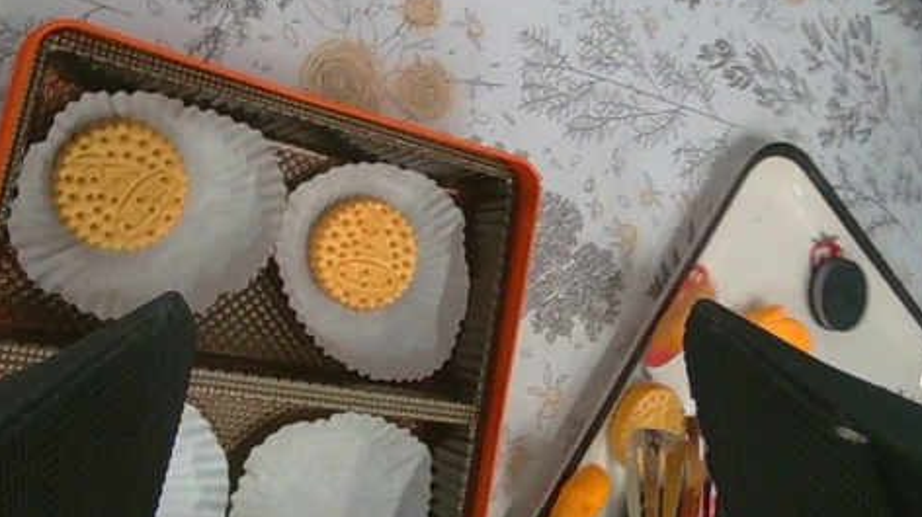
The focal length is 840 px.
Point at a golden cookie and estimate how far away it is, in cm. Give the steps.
Location: (118, 166)
Opposite edges: (59, 215), (178, 156)
Apparent size = √((178 - 59)² + (215 - 156)²) = 133 px
Actual size ≈ 4.6 cm
Depth = focal length × actual size / apparent size = 840 × 4.6 / 133 = 29.1 cm
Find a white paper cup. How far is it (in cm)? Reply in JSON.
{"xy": [389, 342], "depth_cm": 35.9}
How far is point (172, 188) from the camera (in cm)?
31.6
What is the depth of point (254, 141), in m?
0.32
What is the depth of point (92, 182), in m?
0.30
